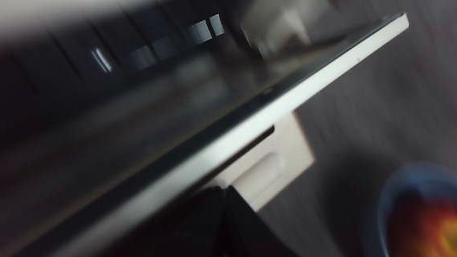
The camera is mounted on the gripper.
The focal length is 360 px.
- gripper advance to level with the apple at pixel 431,231 (meters): 0.129
- TCP lateral offset to the apple at pixel 431,231 (meters): 0.161 to the right
